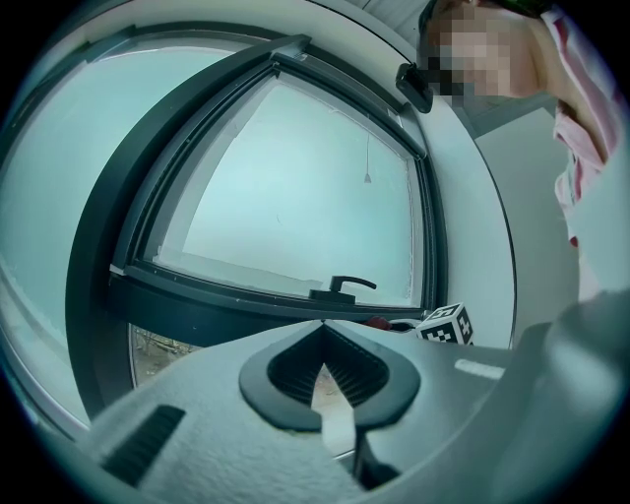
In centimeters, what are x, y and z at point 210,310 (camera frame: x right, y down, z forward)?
(-16.5, 9.3, 19.1)

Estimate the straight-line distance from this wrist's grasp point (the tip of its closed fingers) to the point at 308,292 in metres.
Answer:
0.232

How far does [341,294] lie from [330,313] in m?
0.066

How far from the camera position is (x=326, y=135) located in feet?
1.446

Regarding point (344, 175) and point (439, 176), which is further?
point (439, 176)

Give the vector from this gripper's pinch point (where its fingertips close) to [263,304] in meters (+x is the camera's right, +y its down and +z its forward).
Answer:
(-0.093, 0.032, 0.107)

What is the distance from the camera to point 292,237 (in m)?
0.342

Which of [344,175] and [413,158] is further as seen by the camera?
[413,158]

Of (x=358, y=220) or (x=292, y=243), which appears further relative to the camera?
(x=358, y=220)

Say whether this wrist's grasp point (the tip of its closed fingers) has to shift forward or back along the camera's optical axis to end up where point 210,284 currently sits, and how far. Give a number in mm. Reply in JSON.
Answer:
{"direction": "forward", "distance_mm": 94}

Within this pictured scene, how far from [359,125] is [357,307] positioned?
736 millimetres

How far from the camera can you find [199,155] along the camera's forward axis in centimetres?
24.5

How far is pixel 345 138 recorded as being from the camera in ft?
1.578

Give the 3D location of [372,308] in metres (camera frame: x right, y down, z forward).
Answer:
(0.137, 0.146, 0.347)

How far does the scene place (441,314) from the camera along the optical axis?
0.632 ft

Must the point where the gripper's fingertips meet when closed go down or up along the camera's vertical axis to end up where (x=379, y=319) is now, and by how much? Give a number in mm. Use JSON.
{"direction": "down", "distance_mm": 99}

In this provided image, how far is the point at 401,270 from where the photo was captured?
50.8 centimetres

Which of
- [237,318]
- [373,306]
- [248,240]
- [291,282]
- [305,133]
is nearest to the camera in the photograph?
[237,318]

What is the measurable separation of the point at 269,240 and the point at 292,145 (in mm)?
293

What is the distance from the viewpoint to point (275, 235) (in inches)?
12.77

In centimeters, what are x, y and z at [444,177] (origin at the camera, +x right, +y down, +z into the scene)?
(61.6, -35.4, 55.2)

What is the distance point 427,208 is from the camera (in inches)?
21.36

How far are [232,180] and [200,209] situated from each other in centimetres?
9.7

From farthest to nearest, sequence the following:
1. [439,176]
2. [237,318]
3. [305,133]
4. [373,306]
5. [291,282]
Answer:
[439,176] > [305,133] > [373,306] > [291,282] > [237,318]

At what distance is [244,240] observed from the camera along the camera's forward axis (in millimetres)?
294

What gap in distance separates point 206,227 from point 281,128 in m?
0.358

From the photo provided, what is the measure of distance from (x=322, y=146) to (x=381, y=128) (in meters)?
0.338
